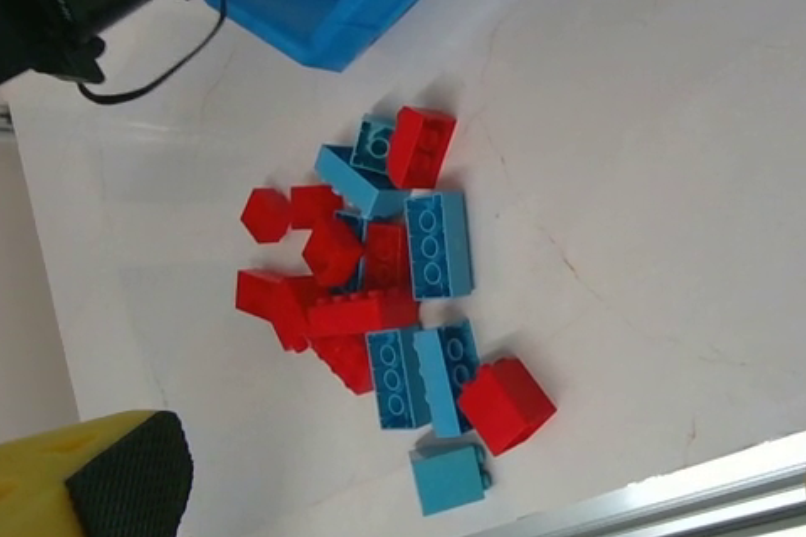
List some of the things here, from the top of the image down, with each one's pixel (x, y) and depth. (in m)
red toy brick: [419, 142]; 0.399 m
blue toy brick: [372, 147]; 0.430 m
blue toy brick: [372, 194]; 0.418 m
red toy brick: [312, 206]; 0.468 m
red toy brick: [266, 214]; 0.498 m
blue toy brick: [357, 224]; 0.441 m
blue toy brick: [438, 238]; 0.402 m
red toy brick: [332, 251]; 0.418 m
red toy brick: [386, 265]; 0.425 m
red toy brick: [254, 293]; 0.506 m
red toy brick: [360, 313]; 0.392 m
blue toy brick: [448, 356]; 0.392 m
red toy brick: [347, 356]; 0.453 m
blue toy brick: [399, 388]; 0.422 m
red toy brick: [503, 403]; 0.361 m
blue toy brick: [445, 478]; 0.391 m

